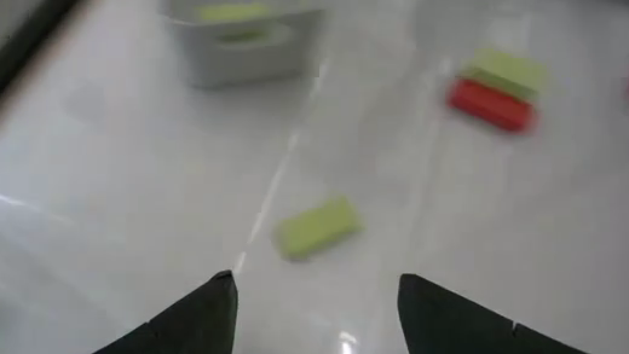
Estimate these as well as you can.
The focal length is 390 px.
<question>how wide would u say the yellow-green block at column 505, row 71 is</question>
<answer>roughly 1.3 inches</answer>
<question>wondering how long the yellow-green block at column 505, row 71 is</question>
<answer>roughly 2.4 inches</answer>
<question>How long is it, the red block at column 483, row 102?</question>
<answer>roughly 2.9 inches</answer>
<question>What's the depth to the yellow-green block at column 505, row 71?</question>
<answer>roughly 13.4 inches</answer>
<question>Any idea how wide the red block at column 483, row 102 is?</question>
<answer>roughly 1.1 inches</answer>
